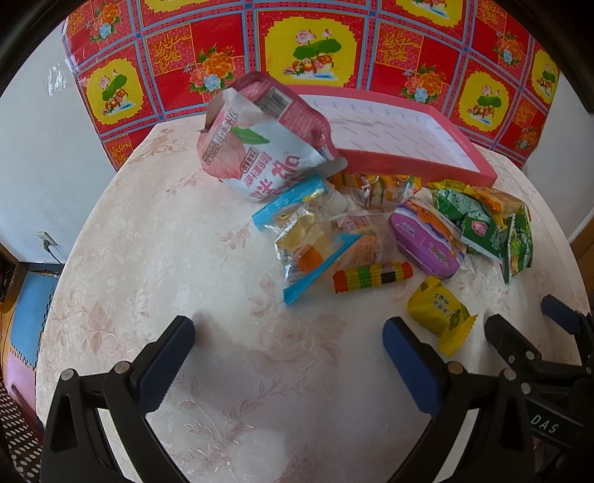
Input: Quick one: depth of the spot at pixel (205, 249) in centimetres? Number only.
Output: 13.8
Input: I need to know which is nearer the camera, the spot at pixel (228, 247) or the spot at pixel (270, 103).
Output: spot at pixel (270, 103)
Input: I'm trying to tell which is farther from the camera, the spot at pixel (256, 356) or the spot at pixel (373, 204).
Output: spot at pixel (373, 204)
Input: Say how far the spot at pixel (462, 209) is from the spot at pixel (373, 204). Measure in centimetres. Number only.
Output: 6.8
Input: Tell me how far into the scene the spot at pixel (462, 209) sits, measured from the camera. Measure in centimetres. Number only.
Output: 12.1
